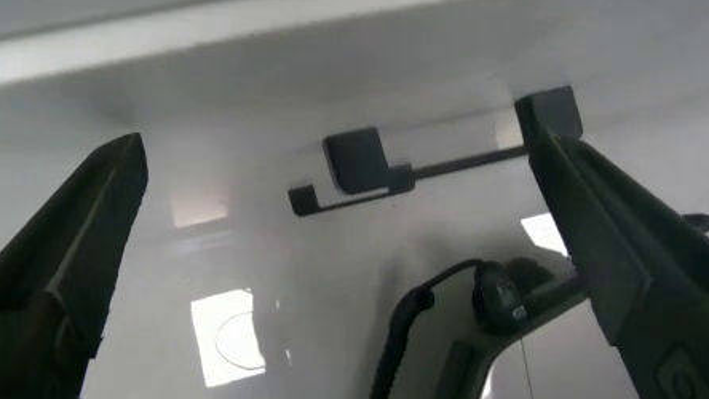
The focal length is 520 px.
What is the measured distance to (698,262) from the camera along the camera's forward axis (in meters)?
0.092

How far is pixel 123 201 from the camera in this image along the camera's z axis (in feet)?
0.362

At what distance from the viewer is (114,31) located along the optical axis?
10.4cm

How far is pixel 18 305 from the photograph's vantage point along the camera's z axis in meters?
0.078

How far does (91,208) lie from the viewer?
0.096 metres

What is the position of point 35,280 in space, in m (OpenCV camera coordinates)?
(-0.053, 0.014, 0.082)

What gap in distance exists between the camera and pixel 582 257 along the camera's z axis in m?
0.113

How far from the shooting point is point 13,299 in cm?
7.8

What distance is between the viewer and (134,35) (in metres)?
0.105

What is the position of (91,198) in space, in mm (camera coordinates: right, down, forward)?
(-52, 0, 98)
